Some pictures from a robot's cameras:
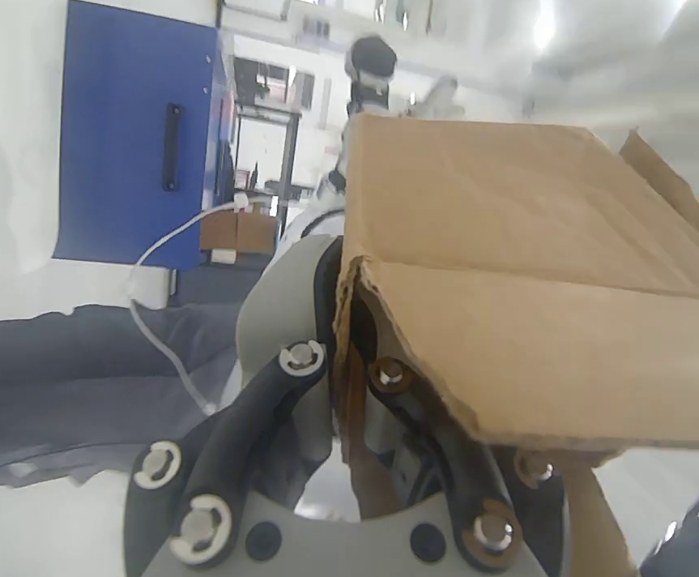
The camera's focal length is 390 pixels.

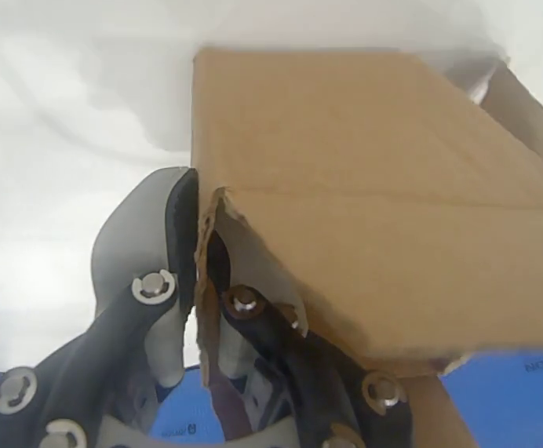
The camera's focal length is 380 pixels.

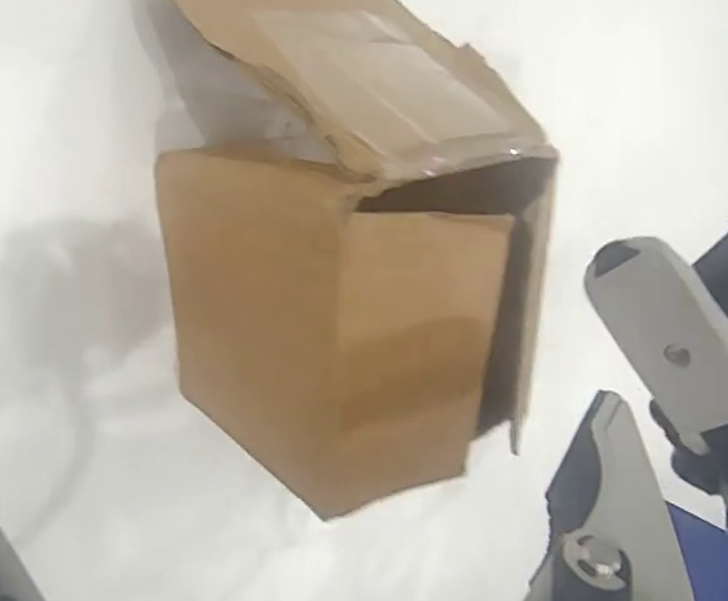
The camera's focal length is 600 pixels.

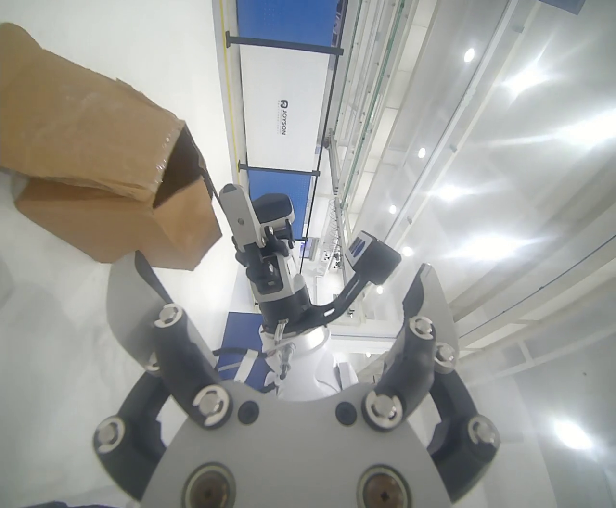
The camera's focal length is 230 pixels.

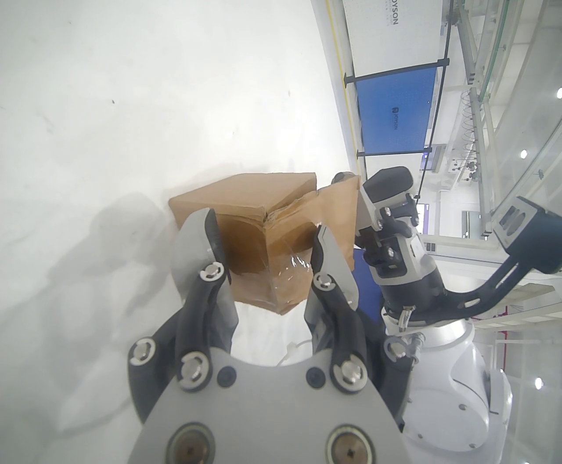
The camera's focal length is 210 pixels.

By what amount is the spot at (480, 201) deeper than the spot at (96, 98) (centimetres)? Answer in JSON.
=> {"estimate_cm": 547}
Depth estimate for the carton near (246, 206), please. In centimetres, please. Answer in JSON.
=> {"estimate_cm": 11}
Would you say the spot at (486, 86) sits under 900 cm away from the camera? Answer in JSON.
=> {"estimate": true}
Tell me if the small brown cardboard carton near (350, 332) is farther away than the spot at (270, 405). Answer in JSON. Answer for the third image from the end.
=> {"estimate": false}
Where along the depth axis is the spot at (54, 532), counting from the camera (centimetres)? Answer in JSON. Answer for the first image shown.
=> {"estimate_cm": 212}
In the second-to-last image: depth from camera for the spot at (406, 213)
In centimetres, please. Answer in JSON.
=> {"estimate_cm": 546}
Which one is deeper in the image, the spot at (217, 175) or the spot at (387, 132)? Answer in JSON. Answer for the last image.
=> {"estimate": "spot at (387, 132)"}
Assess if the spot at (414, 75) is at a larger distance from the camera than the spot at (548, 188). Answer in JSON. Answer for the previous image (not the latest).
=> {"estimate": true}
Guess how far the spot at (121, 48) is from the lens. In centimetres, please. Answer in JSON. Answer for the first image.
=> {"estimate_cm": 57}
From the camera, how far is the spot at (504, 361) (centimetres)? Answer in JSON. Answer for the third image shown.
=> {"estimate_cm": 17}
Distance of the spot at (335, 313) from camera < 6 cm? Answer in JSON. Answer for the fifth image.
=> {"estimate": false}
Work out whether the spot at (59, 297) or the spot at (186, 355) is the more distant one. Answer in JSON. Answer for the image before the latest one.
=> {"estimate": "spot at (59, 297)"}
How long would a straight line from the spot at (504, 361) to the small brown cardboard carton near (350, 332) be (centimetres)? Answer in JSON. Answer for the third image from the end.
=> {"estimate_cm": 6}
